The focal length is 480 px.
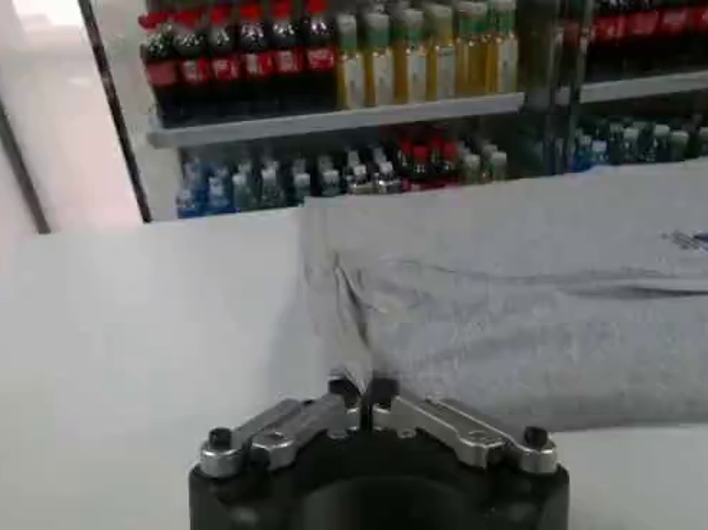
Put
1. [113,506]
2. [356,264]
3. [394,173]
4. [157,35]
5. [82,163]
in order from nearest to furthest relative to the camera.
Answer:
[113,506] < [356,264] < [157,35] < [394,173] < [82,163]

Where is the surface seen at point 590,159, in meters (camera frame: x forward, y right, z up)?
(1.252, 0.608, 0.273)

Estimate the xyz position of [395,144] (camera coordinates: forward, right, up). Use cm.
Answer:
(129.2, 11.0, 32.4)

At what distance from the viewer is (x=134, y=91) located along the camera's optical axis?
3.365ft

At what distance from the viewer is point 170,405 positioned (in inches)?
9.17

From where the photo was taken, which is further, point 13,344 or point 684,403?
point 13,344

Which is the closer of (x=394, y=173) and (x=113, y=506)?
(x=113, y=506)

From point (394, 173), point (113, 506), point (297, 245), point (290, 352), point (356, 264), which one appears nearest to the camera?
point (113, 506)

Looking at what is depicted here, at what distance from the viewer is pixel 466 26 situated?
3.602 ft

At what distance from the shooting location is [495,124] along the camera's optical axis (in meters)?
1.311

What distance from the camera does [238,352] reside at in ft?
0.877

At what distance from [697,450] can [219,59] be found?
3.565ft

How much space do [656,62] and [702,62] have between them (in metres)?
0.104

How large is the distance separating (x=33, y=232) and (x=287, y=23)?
1.395 m

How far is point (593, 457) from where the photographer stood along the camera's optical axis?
19.4 centimetres

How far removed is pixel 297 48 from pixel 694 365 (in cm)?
103.6

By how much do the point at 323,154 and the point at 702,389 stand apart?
1.219 meters

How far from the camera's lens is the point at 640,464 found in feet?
0.625

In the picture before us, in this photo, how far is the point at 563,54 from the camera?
1028 millimetres

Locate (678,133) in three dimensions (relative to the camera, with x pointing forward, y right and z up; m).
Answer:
(1.266, 0.840, 0.342)

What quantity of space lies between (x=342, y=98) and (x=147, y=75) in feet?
1.458

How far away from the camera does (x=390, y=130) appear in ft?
4.347

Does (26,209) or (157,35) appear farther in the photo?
(26,209)
